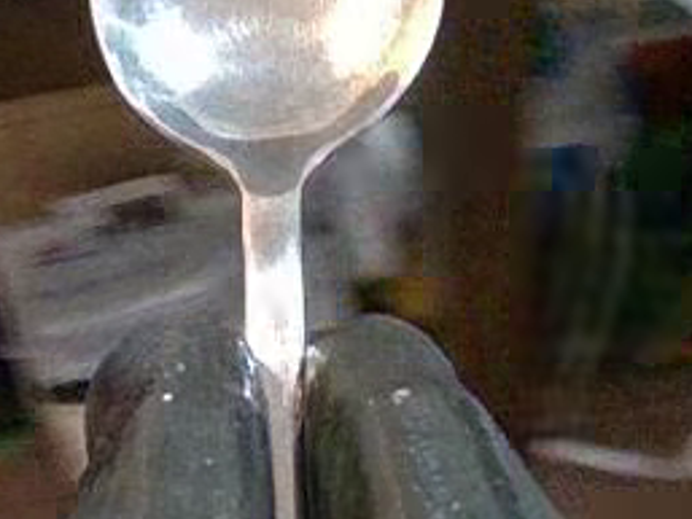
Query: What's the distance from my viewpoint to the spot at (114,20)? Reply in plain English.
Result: From where the picture was taken, the spot at (114,20) is about 11.9 cm away.
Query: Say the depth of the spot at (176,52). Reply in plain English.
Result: The camera is separated from the spot at (176,52) by 11.8 cm.
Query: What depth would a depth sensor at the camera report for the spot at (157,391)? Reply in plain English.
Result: The distance from the camera to the spot at (157,391) is 8.1 cm.
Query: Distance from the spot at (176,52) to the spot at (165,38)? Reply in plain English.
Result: A string stretched from the spot at (165,38) to the spot at (176,52) would measure 0.2 cm.
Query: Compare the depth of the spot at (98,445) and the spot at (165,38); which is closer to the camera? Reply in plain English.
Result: From the camera's viewpoint, the closer of the spot at (98,445) and the spot at (165,38) is the spot at (98,445).
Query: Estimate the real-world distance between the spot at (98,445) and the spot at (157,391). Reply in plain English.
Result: The segment joining the spot at (98,445) and the spot at (157,391) has a length of 0.7 cm.
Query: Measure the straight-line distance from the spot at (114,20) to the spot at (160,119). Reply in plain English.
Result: In the real scene, the spot at (114,20) and the spot at (160,119) are separated by 1.3 cm, point to point.
